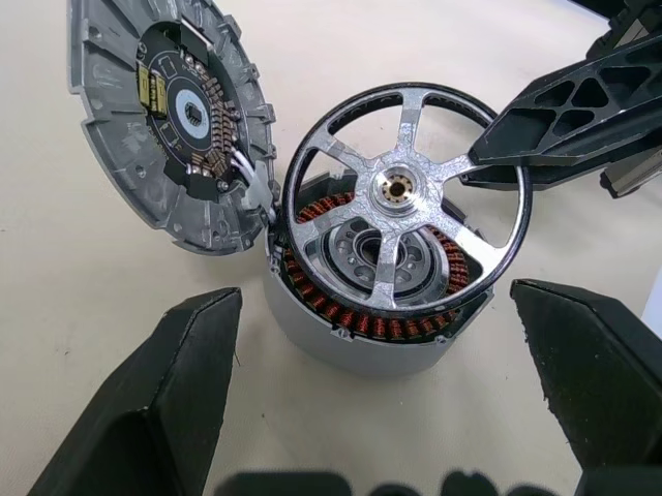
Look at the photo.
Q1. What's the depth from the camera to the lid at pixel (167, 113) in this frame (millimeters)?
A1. Estimated at 102 millimeters.

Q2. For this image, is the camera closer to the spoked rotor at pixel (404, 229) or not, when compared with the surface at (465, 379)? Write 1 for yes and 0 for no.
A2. 1

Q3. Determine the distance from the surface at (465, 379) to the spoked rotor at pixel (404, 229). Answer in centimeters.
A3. Looks like 6.3 centimeters.

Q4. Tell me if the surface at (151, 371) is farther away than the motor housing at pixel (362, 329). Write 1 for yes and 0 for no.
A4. 0

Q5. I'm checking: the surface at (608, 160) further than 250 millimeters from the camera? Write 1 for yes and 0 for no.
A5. 0

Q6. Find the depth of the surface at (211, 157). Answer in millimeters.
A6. Close to 116 millimeters.

